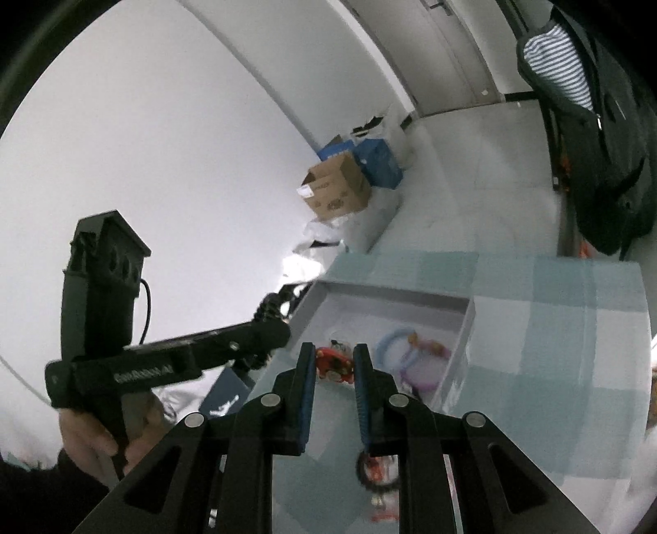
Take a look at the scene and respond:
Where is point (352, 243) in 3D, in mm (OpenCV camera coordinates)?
(76, -183, 1083)

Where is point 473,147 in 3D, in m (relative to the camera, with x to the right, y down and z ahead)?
(0.810, -0.807, 1.158)

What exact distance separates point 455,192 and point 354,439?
1125mm

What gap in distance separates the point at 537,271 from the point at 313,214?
1163 mm

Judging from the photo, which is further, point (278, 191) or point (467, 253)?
point (278, 191)

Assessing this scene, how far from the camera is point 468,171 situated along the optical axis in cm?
105.2

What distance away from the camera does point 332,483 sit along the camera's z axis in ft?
0.60

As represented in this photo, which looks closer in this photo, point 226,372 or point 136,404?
point 136,404

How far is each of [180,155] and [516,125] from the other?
1880 millimetres

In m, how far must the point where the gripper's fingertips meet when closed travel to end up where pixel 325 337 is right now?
0.18

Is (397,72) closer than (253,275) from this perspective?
No

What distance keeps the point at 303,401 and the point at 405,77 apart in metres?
2.60

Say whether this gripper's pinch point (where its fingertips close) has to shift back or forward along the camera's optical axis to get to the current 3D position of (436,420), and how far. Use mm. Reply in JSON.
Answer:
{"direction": "back", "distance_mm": 60}

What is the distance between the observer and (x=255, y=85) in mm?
916

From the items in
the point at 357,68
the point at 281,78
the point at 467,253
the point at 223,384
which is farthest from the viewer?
the point at 357,68

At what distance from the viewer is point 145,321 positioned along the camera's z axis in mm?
762

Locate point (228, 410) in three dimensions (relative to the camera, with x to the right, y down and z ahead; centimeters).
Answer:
(-37.9, 44.4, 76.9)

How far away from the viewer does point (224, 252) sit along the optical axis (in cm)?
97.5

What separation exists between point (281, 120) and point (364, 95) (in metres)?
0.90

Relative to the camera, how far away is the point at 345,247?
1.15m

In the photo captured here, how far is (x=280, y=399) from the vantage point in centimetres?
7.8

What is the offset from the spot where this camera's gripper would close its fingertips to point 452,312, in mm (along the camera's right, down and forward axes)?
(99, -14, 69)

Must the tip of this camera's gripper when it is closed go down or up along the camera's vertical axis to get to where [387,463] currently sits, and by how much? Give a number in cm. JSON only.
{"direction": "down", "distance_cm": 11.3}

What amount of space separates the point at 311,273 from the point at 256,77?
107.7 cm

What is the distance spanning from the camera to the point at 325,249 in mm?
1128

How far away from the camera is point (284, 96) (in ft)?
3.48

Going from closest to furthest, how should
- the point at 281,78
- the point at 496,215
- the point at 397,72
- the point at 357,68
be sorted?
the point at 496,215, the point at 281,78, the point at 357,68, the point at 397,72
